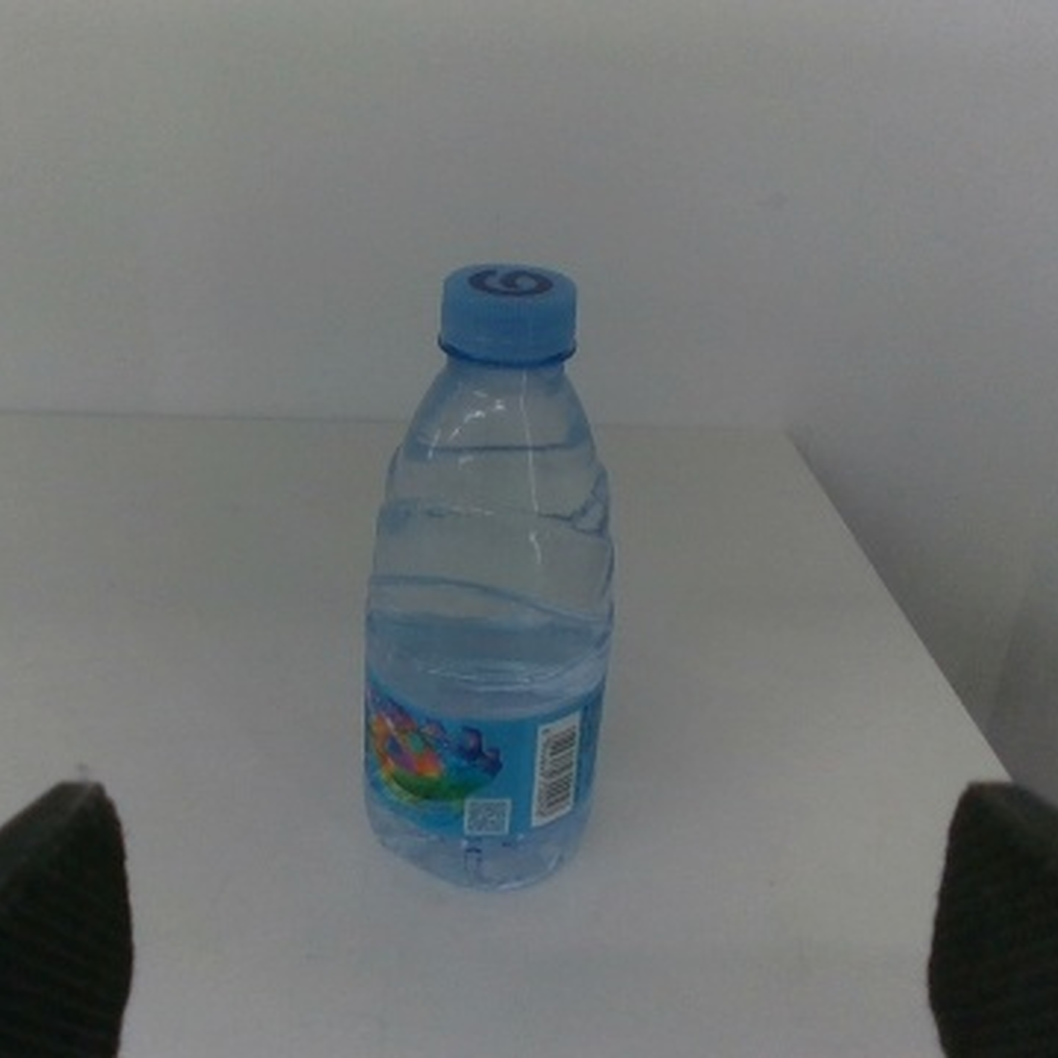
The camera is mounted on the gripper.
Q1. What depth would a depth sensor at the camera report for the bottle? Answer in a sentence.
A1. The distance between the lens and the bottle is 32.3cm.

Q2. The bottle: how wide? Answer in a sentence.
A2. The bottle is approximately 6.1cm in width.

